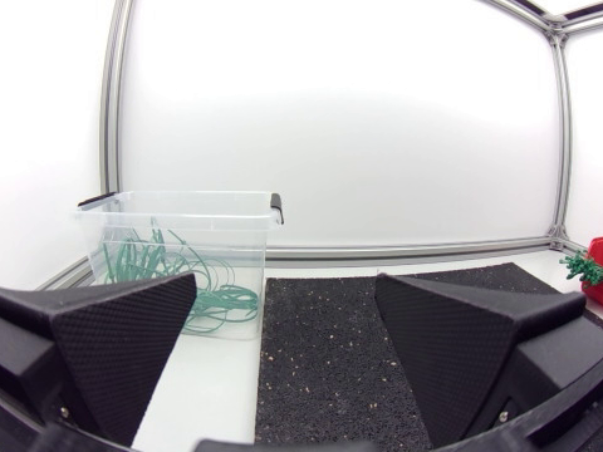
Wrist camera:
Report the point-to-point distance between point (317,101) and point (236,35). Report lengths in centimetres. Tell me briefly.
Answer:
23.8 centimeters or so.
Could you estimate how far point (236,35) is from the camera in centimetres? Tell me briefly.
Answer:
Approximately 51.6 centimeters.
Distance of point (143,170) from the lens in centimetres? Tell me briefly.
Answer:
57.8 centimeters, roughly.
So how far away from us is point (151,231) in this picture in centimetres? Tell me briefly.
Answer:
Maybe 29.8 centimeters.
